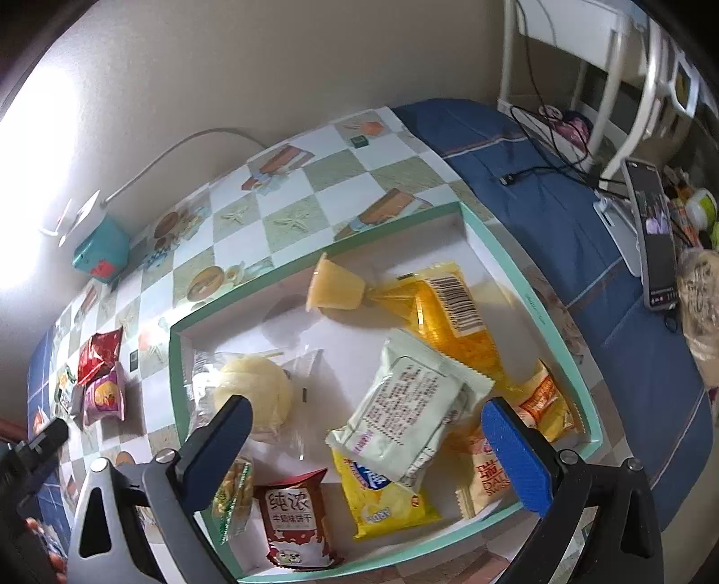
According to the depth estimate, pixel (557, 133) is 0.292 meters from the camera.
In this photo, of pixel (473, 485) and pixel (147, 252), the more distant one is pixel (147, 252).
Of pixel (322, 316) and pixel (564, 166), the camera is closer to pixel (322, 316).
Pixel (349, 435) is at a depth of 0.153 meters.
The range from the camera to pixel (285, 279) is 0.227 meters.
